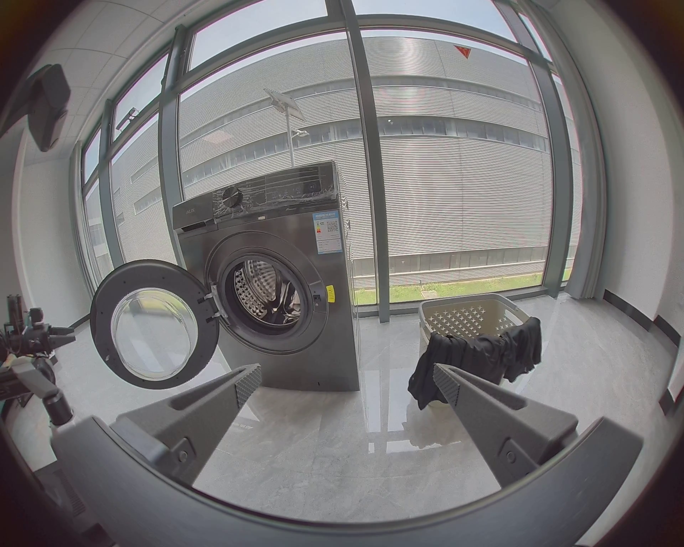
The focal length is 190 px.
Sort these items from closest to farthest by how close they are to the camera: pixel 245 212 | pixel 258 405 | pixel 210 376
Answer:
pixel 245 212 < pixel 258 405 < pixel 210 376

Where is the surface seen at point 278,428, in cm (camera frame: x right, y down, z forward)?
(-24.4, 58.5, 55.1)

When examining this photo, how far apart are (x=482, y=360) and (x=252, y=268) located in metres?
0.755

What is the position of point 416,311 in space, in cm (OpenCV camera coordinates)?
(50.1, 25.8, 118.9)

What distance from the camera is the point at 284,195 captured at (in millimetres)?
437

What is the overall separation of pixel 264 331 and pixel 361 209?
816mm

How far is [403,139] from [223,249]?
3.489ft

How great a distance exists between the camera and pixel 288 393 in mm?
709

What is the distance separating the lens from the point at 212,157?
1.000 metres

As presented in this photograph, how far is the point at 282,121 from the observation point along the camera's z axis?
89.9cm

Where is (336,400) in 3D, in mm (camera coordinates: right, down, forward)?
(-26, 517, 666)

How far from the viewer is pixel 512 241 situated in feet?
3.389

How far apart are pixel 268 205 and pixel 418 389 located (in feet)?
2.280

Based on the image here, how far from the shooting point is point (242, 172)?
103.1 cm

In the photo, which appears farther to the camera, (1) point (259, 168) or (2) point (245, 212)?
(1) point (259, 168)

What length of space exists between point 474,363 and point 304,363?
559mm

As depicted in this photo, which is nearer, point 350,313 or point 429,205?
point 350,313

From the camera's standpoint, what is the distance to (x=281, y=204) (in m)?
0.446

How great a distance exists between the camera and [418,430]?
0.495 metres

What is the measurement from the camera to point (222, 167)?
102.4 cm

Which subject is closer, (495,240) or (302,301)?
(302,301)

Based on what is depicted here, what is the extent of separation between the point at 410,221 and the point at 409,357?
77.1 centimetres

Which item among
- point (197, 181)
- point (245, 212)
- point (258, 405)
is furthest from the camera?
point (197, 181)
